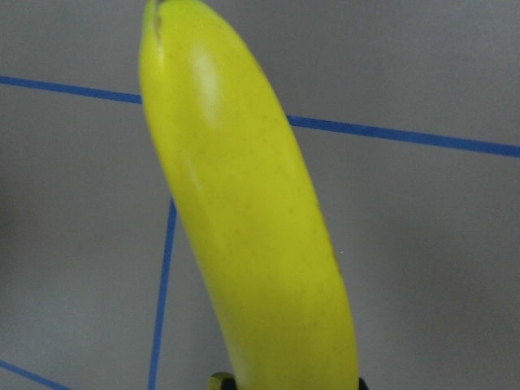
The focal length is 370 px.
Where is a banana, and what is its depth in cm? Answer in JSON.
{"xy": [237, 175], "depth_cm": 9.4}
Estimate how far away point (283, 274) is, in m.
0.095
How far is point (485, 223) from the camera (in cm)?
34.3
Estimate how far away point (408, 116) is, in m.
0.354
